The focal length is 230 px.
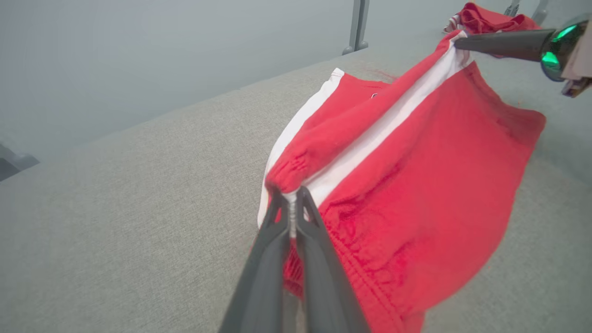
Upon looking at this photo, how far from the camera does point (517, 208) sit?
19.6 cm

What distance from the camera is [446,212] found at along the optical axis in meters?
0.194

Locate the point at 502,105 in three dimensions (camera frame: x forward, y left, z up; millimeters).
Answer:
(277, -262, 91)

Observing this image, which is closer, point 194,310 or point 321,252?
point 321,252

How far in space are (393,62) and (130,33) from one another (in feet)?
1.738

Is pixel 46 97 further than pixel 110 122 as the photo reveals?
No

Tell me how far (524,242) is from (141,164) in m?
0.377

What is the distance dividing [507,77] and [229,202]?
451mm

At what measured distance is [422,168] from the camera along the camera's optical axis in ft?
0.719

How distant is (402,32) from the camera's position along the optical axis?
2.651ft

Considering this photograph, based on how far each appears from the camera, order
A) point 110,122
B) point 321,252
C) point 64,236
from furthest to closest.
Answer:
point 110,122 > point 64,236 > point 321,252

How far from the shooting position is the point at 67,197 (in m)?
0.230

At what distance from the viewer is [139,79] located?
1.704 feet

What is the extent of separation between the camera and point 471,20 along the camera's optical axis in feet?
1.379

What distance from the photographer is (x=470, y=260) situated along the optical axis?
0.171 metres

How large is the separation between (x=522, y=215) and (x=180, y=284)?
291mm

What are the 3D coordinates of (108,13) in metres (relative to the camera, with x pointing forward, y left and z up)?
(0.420, 0.367, 0.321)

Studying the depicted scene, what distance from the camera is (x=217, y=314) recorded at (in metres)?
0.152

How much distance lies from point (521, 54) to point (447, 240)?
0.200 m

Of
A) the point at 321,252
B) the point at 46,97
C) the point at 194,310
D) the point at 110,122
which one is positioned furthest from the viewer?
the point at 110,122

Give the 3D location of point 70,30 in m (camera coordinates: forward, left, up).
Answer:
(0.406, 0.432, 0.284)

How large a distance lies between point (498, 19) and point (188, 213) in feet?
1.996

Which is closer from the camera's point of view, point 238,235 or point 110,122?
point 238,235
